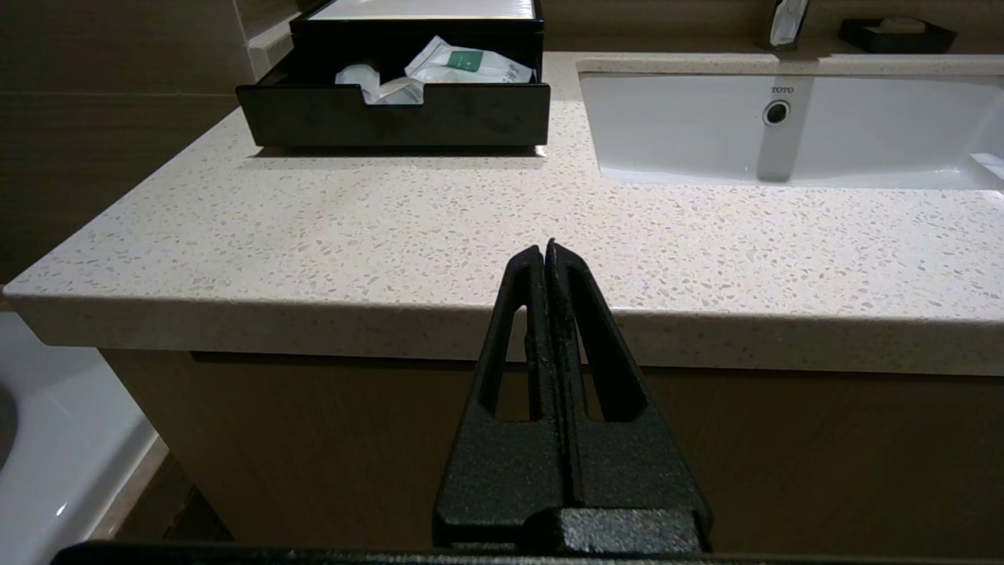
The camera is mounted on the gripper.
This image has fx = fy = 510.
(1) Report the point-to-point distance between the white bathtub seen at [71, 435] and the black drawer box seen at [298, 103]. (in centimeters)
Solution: about 36.6 centimeters
